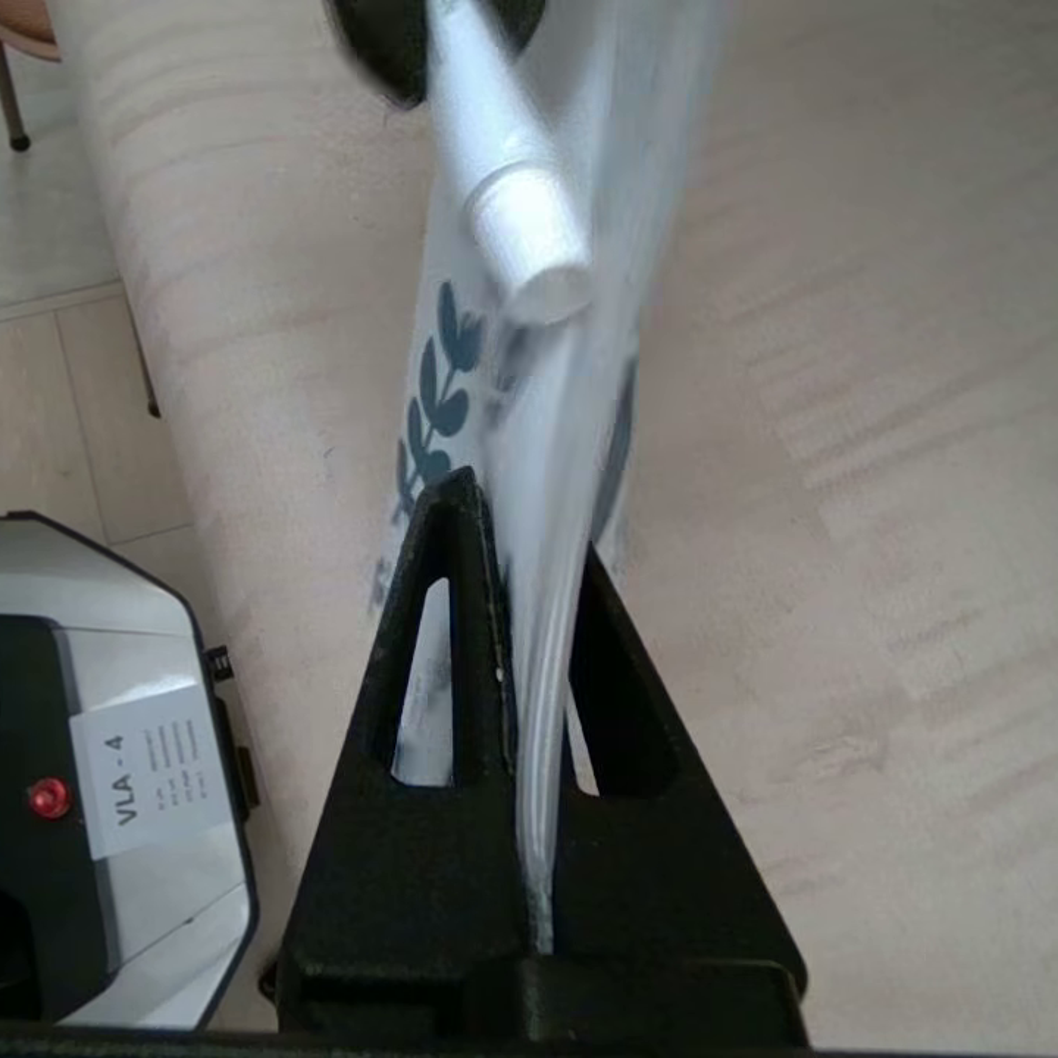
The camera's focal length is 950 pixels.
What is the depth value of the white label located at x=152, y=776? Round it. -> About 69 centimeters
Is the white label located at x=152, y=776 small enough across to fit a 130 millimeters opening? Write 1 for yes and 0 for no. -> 1
